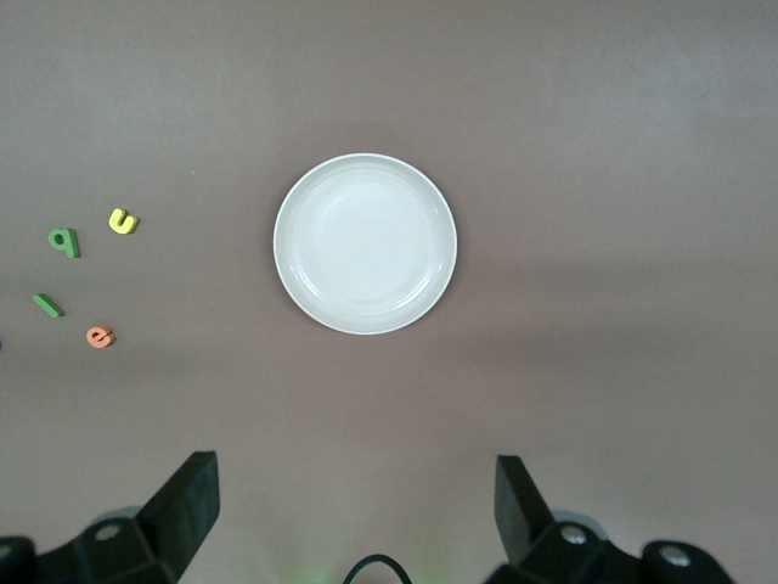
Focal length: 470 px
camera to the beige plate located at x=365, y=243 distance pls 0.528 m
Is the pointing axis of your fingers within 0.05 m of the beige plate? no
